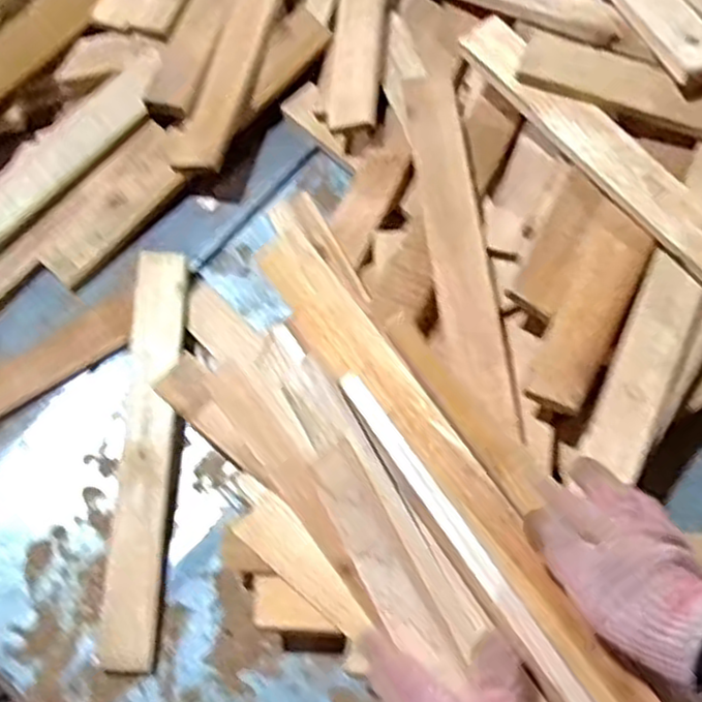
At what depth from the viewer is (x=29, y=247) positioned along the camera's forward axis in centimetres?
79.5

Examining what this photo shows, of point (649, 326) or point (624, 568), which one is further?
point (649, 326)

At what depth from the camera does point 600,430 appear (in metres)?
0.657

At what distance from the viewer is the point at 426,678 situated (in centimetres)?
49.4

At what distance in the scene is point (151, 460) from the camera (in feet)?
2.340

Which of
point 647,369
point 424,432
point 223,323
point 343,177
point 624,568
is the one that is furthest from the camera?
point 343,177

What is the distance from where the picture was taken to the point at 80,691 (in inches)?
26.01

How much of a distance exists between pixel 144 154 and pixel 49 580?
465mm

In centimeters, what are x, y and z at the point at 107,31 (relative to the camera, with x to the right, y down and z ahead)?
(-28.2, -36.5, 90.0)

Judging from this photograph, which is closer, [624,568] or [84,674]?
[624,568]

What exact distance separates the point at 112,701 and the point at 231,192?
538 mm

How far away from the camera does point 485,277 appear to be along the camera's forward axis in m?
0.704

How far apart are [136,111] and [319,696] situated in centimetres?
65.2

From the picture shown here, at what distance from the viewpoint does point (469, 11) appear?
2.928 feet

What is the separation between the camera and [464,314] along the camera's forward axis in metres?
0.683

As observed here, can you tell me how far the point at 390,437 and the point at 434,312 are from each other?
169 millimetres

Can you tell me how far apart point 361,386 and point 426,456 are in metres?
0.076

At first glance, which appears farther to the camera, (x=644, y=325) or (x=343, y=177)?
(x=343, y=177)

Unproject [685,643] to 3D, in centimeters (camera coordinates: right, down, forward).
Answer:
(19.4, 17.0, 42.2)

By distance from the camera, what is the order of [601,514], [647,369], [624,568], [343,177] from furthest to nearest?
[343,177]
[647,369]
[601,514]
[624,568]

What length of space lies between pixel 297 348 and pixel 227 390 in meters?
0.086

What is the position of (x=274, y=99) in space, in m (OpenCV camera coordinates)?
(-0.086, -0.276, 0.865)

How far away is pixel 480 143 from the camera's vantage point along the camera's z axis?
0.783 m
